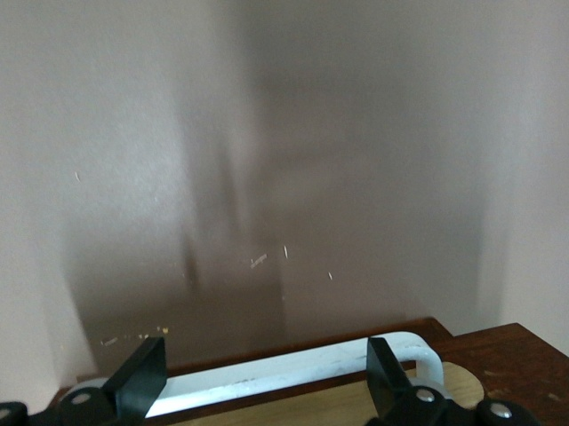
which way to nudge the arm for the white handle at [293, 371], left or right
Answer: right
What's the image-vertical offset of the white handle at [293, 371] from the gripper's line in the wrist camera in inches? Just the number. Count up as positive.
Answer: -0.2
